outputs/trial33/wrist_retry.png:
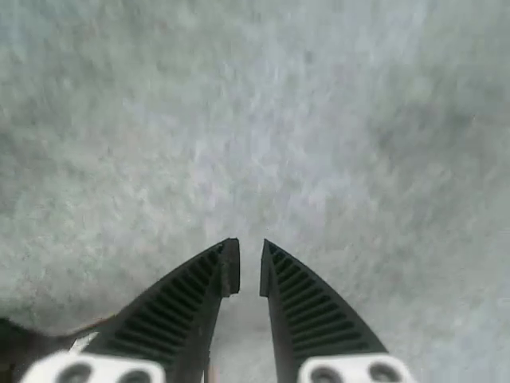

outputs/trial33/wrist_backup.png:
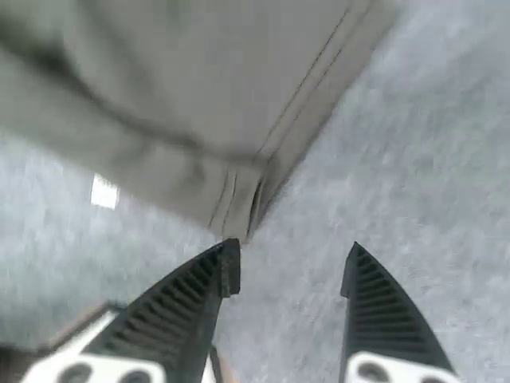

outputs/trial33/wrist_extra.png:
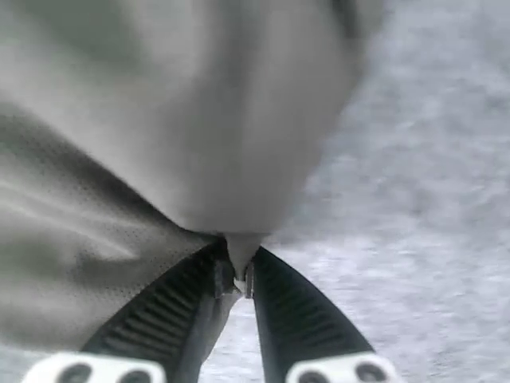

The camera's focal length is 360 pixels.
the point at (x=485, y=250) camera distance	120 millimetres.
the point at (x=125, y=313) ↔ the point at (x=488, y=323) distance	141 millimetres.
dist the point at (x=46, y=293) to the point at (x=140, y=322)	67 millimetres.
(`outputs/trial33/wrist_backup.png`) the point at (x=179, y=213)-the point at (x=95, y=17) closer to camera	The point at (x=95, y=17).
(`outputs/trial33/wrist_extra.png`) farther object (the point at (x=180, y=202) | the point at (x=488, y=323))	The point at (x=488, y=323).
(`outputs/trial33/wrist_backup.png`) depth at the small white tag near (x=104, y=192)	196 millimetres.
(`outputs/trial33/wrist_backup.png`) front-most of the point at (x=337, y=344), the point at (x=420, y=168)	The point at (x=420, y=168).
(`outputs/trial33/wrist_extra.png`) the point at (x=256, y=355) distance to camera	172 millimetres.
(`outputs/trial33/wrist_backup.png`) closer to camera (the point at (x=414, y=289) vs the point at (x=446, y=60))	The point at (x=446, y=60).
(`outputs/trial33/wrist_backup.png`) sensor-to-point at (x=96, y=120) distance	182 millimetres.
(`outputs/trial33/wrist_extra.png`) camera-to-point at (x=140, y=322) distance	85 millimetres.
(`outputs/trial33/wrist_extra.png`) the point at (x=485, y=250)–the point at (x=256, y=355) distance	109 millimetres.
